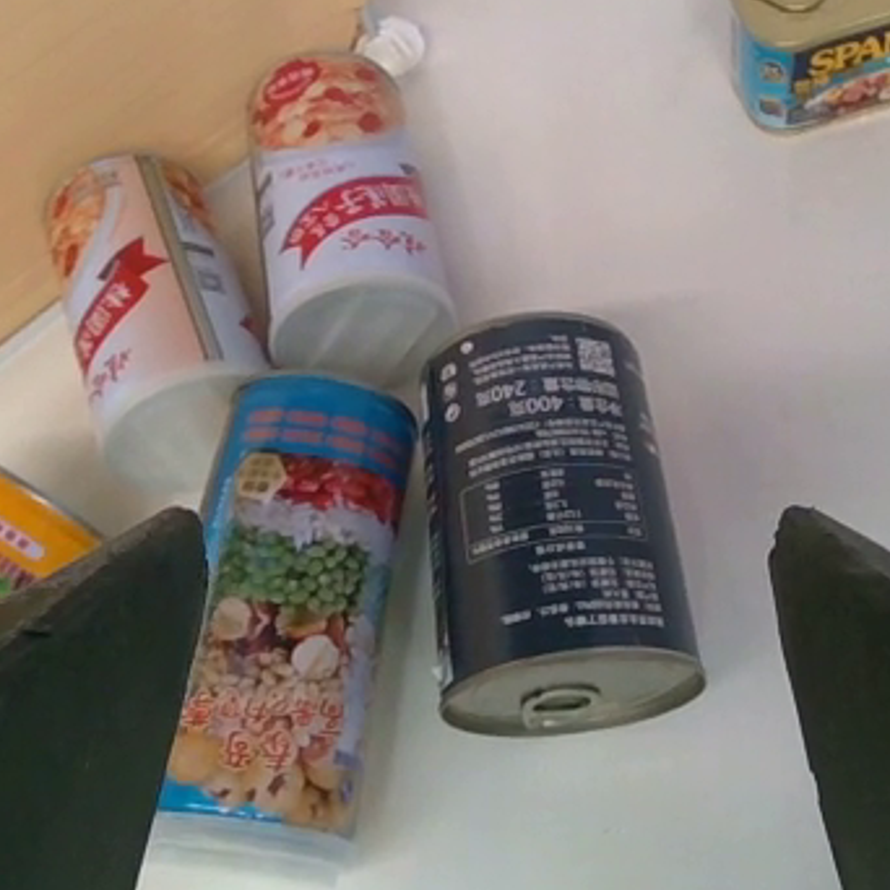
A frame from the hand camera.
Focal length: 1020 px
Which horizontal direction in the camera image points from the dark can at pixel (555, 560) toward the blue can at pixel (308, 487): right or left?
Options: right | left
left

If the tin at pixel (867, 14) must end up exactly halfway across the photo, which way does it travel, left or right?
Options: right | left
left

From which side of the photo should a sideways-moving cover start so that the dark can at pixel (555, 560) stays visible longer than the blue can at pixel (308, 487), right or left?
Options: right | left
left

